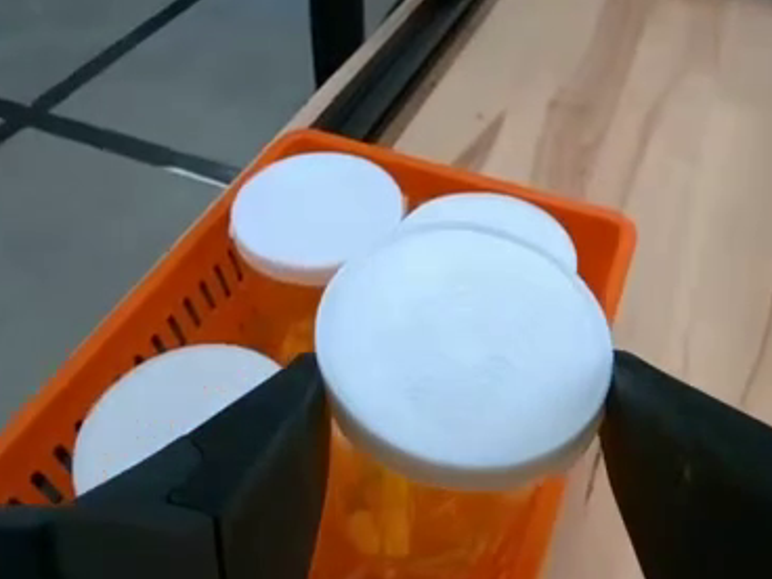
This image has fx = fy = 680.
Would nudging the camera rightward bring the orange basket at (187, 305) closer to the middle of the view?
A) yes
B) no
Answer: B) no
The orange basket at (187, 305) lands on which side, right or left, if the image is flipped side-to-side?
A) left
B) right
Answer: B) right
